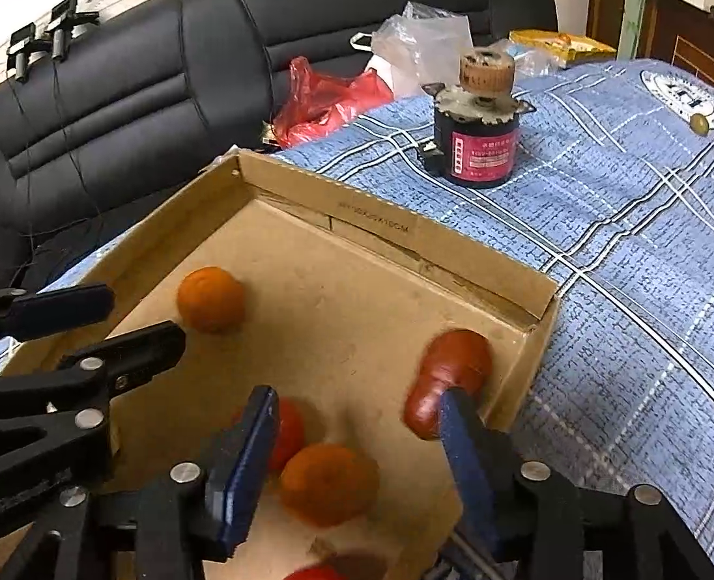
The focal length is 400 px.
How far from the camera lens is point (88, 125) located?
80.1 cm

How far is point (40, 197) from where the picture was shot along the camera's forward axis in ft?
2.74

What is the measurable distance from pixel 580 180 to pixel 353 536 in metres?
0.26

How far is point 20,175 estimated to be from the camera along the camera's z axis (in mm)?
804

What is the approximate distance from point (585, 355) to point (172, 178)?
39.63 inches

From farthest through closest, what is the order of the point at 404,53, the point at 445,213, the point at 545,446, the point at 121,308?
the point at 404,53, the point at 445,213, the point at 121,308, the point at 545,446

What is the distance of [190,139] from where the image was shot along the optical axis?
0.88m

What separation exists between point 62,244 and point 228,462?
1.14m

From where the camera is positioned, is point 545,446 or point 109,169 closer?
point 545,446

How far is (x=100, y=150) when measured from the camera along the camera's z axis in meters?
0.84

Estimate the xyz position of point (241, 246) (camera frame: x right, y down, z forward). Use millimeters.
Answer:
(-70, -26, 234)

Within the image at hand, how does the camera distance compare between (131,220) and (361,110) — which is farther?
(131,220)

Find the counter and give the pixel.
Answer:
(672, 300)

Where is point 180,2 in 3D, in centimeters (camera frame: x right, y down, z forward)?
(-43.6, -71.4, 73.4)

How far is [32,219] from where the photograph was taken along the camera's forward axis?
85.8 cm

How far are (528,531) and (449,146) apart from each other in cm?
22.9

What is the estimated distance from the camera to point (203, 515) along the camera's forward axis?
0.214 ft

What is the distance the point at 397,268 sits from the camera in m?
0.21
